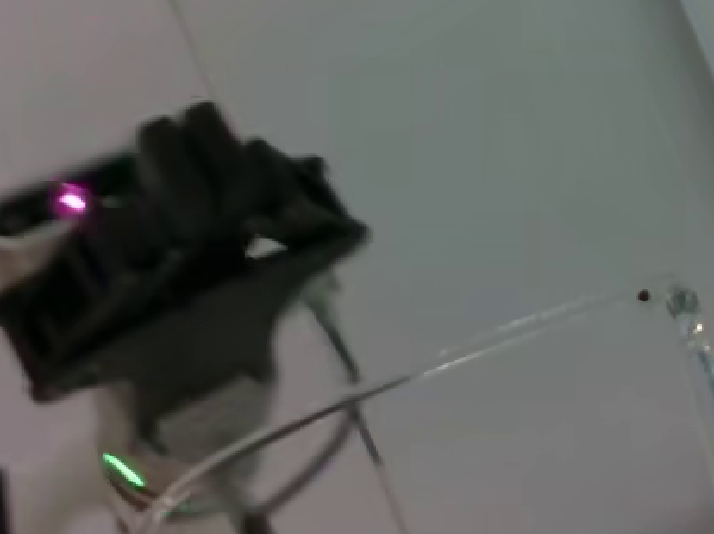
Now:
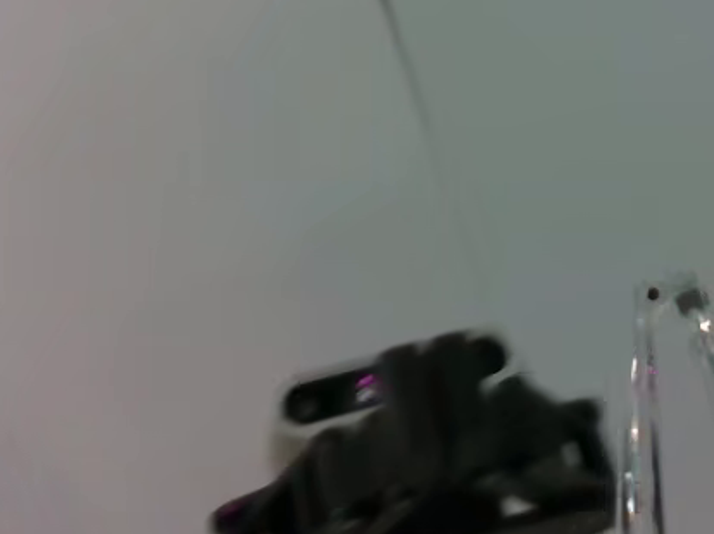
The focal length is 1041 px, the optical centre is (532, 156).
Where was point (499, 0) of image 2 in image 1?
out of view
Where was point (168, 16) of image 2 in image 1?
out of view
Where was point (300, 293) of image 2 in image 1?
[31, 138]
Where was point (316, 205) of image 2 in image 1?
[42, 48]
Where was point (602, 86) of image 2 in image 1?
out of view
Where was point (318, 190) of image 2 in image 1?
[43, 31]
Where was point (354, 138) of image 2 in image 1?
out of view
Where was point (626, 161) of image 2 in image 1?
[369, 1]
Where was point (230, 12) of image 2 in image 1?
out of view
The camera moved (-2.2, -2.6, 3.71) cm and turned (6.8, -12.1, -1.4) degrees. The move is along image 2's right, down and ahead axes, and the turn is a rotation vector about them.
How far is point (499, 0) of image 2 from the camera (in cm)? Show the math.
Match in image 1: out of view, so can't triangulate
Depth by eye: about 78.1 cm
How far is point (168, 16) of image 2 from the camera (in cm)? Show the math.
Match in image 1: out of view, so can't triangulate
Depth by eye: about 77.5 cm
